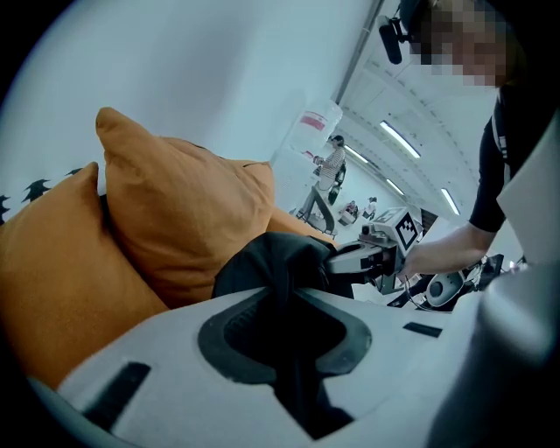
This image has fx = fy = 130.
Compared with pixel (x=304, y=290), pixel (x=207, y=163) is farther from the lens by 6.0 cm.
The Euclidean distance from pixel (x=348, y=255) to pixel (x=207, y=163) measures 25.6 cm.
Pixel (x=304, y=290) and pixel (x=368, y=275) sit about 18.1 cm from each other.
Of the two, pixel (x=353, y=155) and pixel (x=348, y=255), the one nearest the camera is pixel (x=348, y=255).
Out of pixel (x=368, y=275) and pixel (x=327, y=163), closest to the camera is pixel (x=368, y=275).
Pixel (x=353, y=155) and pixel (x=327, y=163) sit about 322.8 cm from each other.
